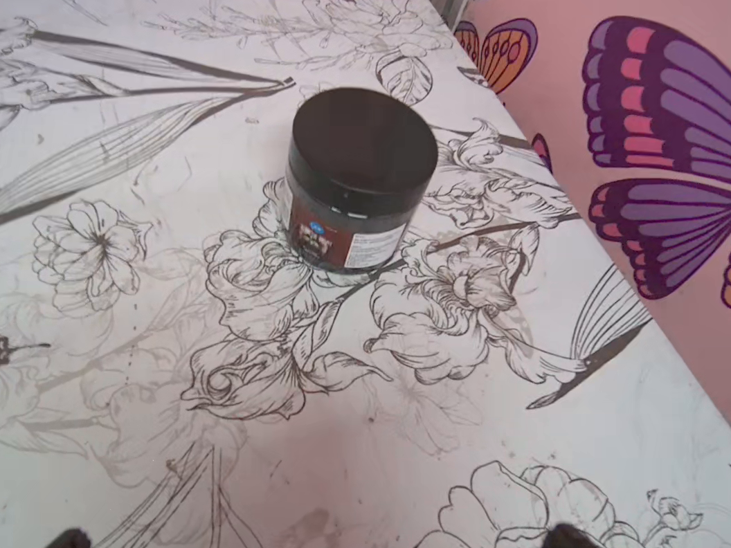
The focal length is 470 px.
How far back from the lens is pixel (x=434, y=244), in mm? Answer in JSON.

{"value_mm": 279}

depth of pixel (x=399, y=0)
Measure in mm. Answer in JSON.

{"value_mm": 445}

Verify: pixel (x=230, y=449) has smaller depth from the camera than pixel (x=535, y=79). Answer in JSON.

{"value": true}

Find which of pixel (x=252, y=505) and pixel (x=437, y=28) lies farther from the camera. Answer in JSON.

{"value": "pixel (x=437, y=28)"}

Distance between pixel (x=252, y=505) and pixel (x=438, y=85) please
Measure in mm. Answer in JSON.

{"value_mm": 318}

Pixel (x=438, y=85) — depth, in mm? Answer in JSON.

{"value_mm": 380}

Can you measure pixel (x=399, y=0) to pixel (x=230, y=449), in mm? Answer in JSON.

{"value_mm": 409}

